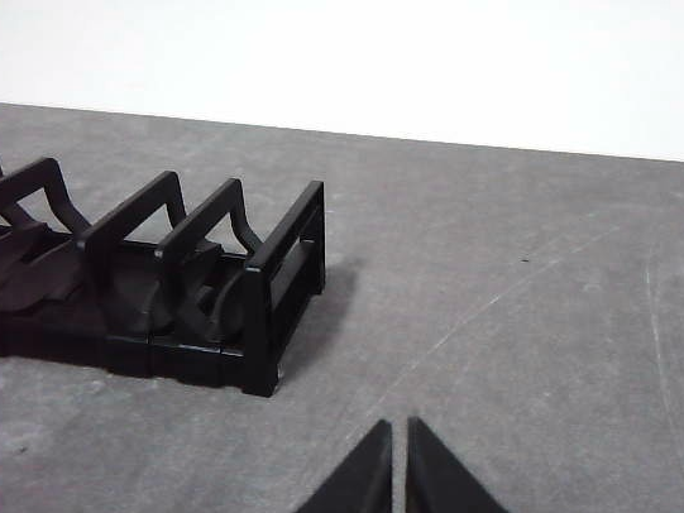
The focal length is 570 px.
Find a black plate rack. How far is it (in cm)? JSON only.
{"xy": [189, 310], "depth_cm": 29.9}
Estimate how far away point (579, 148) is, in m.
0.681
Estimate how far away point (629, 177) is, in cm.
62.9
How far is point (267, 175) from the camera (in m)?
0.570
